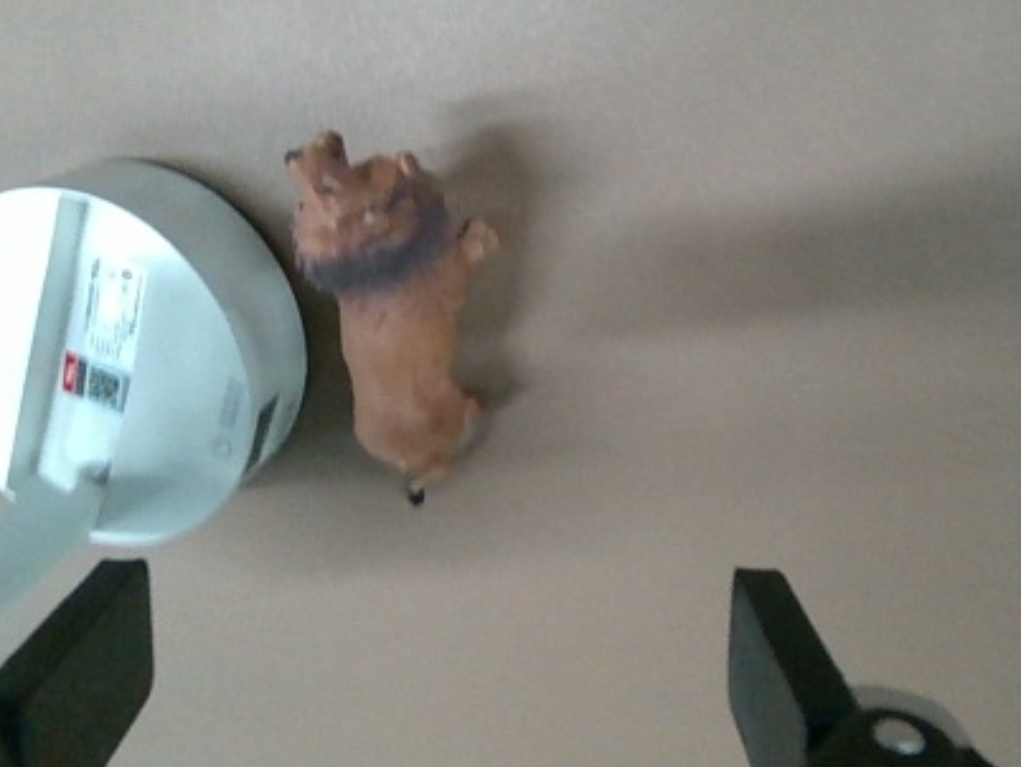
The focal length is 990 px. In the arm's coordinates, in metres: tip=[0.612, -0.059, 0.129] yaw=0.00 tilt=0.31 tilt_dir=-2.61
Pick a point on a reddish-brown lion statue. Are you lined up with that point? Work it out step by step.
Reddish-brown lion statue: pixel (392, 323)
Going straight down, the gripper lands at: (590, 355)
Offset right in the picture ≈ -0.037 m
Offset up in the picture ≈ 0.026 m
Picture right, in the arm's axes = (cos(yaw), sin(yaw)) = (cos(0.00), sin(0.00)) = (1.000, 0.000)
Picture up, in the arm's axes = (-sin(yaw), cos(yaw)) = (0.000, 1.000)
Move = offset right × picture right + offset up × picture up = -0.037 × (1.000, 0.000) + 0.026 × (0.000, 1.000) = (-0.037, 0.026) m
New position = tip + move = (0.612, -0.059) + (-0.037, 0.026) = (0.575, -0.033) m
Length of the move = √((-0.037)² + 0.026²) = 0.045 m
Lined up (within 0.02 m)? 0.045 ≥ 0.02, so no
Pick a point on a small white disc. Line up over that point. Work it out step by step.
Small white disc: pixel (113, 349)
Going straight down, the gripper lands at: (590, 355)
Offset right in the picture ≈ -0.145 m
Offset up in the picture ≈ 0.000 m
Picture right, in the arm's axes = (cos(yaw), sin(yaw)) = (cos(0.00), sin(0.00)) = (1.000, 0.000)
Picture up, in the arm's axes = (-sin(yaw), cos(yaw)) = (0.000, 1.000)
Move = offset right × picture right + offset up × picture up = -0.145 × (1.000, 0.000) + 0.000 × (0.000, 1.000) = (-0.145, 0.000) m
New position = tip + move = (0.612, -0.059) + (-0.145, 0.000) = (0.467, -0.059) m
Length of the move = √((-0.145)² + 0.000²) = 0.145 m
Lined up already (within 0.02 m)? 0.145 ≥ 0.02, so no
